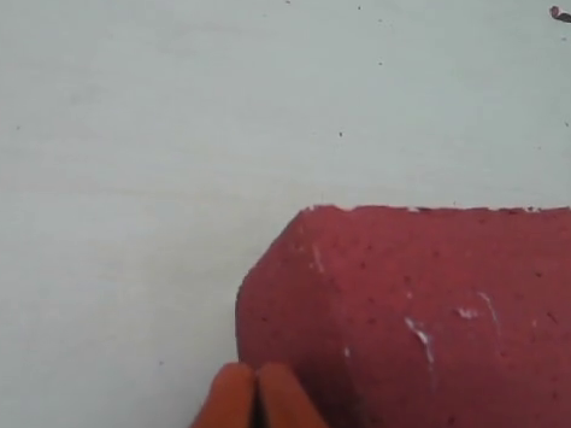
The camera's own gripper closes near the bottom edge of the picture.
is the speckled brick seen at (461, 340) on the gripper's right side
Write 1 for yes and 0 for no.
1

